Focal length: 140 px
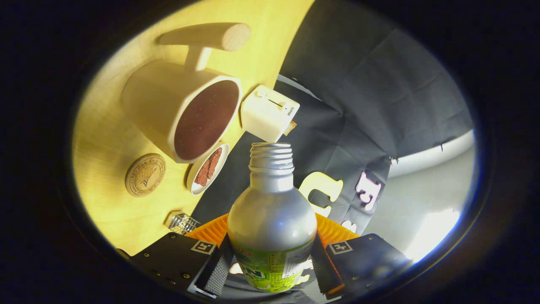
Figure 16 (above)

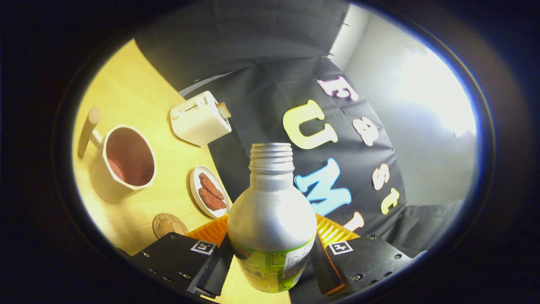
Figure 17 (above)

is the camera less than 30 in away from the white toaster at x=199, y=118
yep
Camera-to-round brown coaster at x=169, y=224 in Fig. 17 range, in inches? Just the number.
6.8
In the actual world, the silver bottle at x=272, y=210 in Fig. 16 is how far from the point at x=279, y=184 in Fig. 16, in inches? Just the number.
0.8
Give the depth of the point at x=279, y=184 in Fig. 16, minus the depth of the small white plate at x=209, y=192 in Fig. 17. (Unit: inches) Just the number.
-11.5
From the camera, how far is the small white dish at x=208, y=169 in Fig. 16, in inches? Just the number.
15.9
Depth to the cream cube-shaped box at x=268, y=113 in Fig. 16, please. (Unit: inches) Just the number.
14.7
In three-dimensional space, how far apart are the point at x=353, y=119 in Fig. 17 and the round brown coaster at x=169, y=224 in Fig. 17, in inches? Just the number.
43.4
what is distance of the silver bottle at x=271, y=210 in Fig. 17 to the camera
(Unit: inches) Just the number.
3.0
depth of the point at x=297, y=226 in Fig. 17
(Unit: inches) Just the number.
2.9
